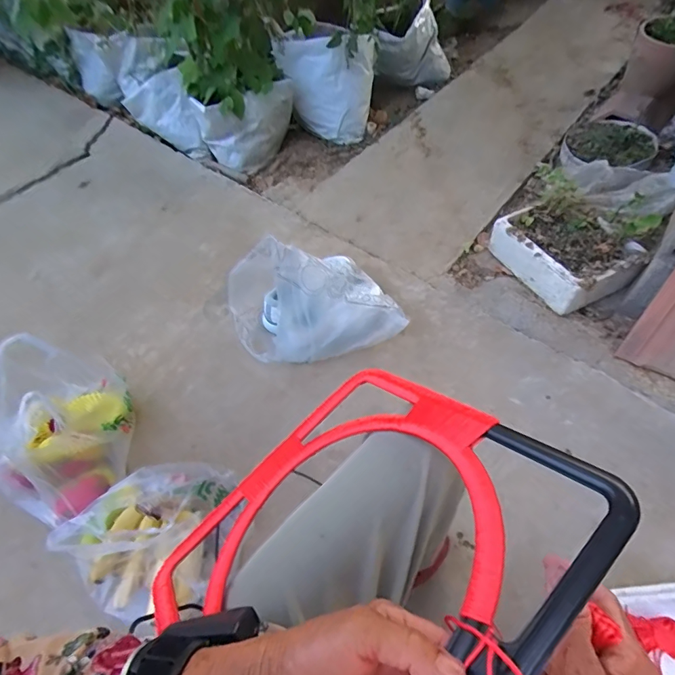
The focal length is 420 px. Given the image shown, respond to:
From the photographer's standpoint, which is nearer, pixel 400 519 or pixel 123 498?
pixel 400 519

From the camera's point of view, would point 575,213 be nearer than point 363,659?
No

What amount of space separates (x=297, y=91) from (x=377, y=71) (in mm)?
432

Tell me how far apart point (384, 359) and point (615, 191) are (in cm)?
89.5

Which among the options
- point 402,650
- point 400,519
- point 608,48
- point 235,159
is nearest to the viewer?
point 402,650

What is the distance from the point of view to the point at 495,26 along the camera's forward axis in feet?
6.560

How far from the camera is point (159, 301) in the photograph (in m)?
1.188

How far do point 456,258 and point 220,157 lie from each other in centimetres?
96.2

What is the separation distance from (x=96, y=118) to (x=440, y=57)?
172.5 cm

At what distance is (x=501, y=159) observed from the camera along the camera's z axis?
55.89 inches

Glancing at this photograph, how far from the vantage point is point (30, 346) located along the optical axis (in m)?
0.788

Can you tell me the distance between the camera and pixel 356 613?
0.808ft

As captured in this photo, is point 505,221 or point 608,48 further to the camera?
point 608,48

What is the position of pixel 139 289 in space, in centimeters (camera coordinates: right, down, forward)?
(-56.0, -13.6, 118.1)

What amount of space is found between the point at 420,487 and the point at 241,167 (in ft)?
4.666

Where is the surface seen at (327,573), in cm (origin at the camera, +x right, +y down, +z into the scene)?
(-0.9, 20.7, 36.6)

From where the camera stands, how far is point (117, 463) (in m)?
0.853

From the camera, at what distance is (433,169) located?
4.633 ft

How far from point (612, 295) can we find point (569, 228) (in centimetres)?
21.5

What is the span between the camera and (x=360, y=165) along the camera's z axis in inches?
57.60

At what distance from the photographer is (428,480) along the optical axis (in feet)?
1.295

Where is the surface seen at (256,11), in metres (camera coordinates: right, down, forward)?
(-0.276, -1.111, 1.418)

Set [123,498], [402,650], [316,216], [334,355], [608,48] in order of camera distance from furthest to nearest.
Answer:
1. [608,48]
2. [316,216]
3. [334,355]
4. [123,498]
5. [402,650]
